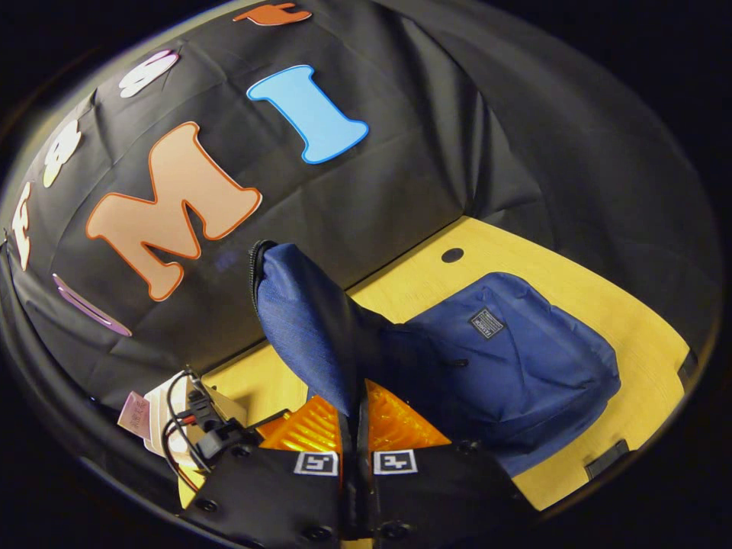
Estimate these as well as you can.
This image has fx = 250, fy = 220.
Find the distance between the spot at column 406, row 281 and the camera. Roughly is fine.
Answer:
Around 0.53m.
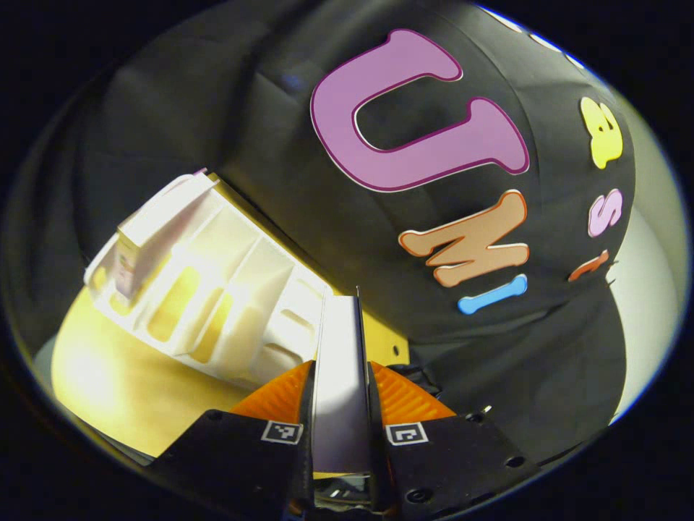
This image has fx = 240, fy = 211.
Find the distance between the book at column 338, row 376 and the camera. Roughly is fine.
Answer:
Around 0.12m.
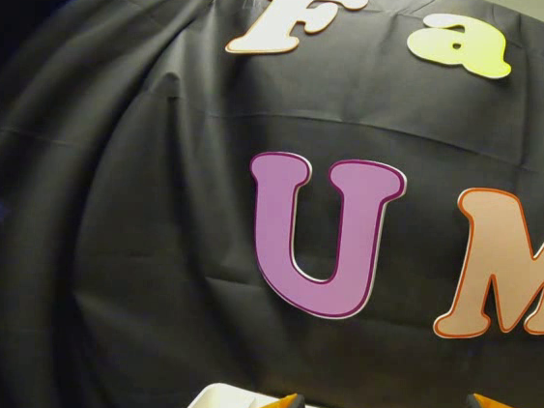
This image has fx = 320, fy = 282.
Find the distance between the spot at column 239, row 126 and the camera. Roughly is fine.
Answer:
Around 0.58m.
